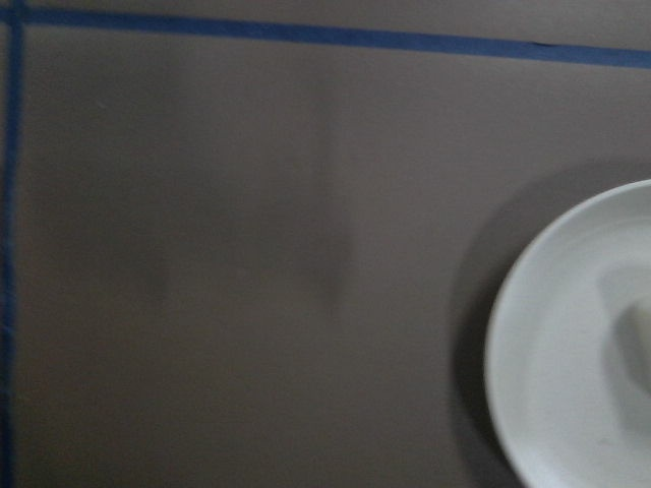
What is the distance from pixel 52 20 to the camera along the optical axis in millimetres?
290

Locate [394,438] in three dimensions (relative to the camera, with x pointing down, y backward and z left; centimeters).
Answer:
(11.2, -27.5, -4.0)

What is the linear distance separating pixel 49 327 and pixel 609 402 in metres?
0.329

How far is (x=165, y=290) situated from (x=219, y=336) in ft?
0.140

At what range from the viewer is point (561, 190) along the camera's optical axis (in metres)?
0.271

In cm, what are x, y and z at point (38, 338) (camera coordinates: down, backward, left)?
(5.5, -28.6, 17.4)

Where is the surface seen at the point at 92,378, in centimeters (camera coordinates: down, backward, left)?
(8.0, -28.5, 14.1)

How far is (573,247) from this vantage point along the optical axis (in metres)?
0.264

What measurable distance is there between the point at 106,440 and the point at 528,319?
0.259 m

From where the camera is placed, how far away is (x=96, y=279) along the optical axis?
0.936ft

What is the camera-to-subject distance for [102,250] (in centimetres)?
28.6

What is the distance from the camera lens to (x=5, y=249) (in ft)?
0.935

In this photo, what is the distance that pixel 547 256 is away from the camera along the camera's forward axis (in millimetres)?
264

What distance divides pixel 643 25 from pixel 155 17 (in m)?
0.286

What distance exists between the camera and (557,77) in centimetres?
27.2

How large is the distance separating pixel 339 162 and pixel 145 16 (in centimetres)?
14.7

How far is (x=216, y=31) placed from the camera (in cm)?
28.3

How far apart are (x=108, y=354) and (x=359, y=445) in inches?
6.27
